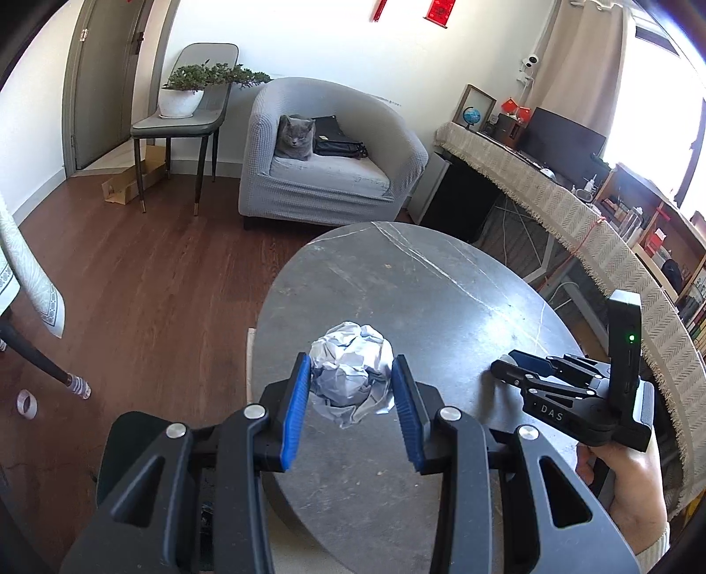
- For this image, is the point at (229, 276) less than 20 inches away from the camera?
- nope
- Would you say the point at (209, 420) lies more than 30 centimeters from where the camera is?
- yep
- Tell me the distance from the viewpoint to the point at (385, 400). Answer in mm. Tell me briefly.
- From the viewpoint of this photo, the point at (385, 400) is 119 millimeters away.
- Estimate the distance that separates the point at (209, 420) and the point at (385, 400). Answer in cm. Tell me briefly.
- The distance separating the point at (209, 420) and the point at (385, 400) is roughly 63.1 centimeters.
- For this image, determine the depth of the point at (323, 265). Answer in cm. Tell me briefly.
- The camera sees the point at (323, 265) at a depth of 27.4 centimeters.
